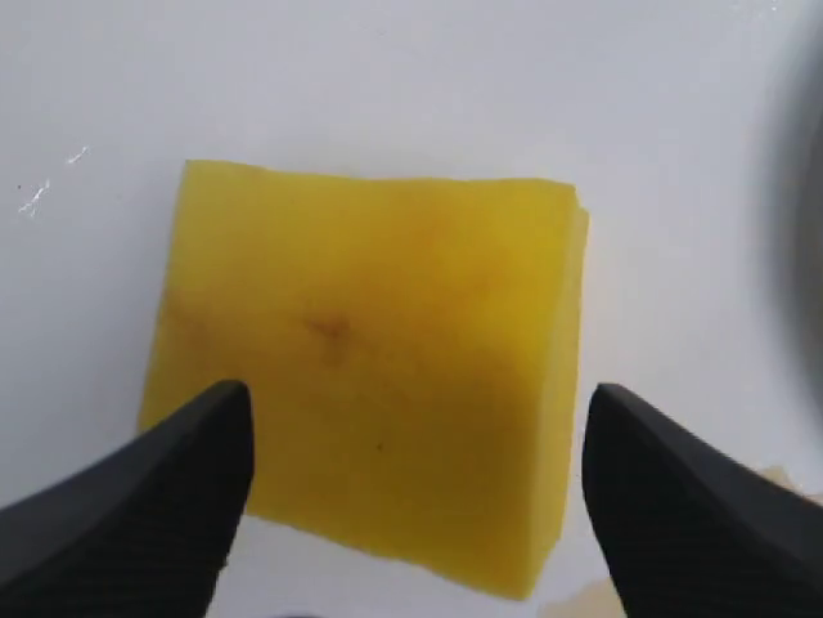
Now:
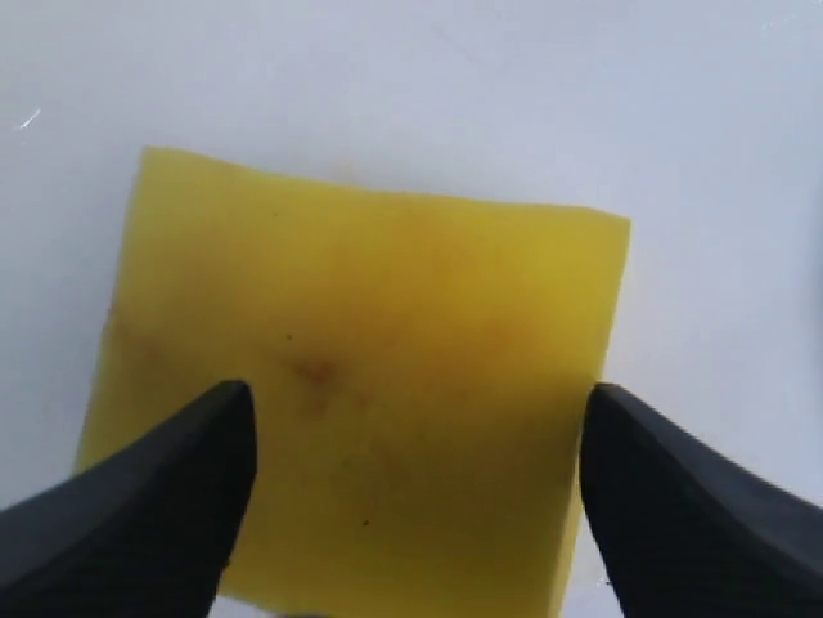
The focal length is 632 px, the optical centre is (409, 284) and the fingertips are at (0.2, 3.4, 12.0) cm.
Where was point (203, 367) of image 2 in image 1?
[241, 335]
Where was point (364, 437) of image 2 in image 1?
[373, 379]
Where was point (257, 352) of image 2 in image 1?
[284, 318]
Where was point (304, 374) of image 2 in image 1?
[322, 332]
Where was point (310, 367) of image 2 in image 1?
[327, 326]
